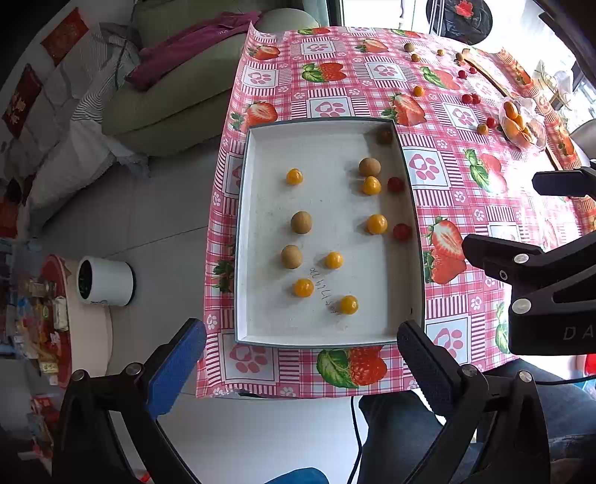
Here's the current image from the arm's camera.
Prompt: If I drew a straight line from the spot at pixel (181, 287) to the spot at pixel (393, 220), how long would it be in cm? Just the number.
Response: 93

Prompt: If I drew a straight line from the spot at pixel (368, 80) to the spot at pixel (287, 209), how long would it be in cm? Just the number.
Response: 31

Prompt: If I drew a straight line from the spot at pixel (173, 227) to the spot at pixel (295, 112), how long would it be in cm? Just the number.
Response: 89

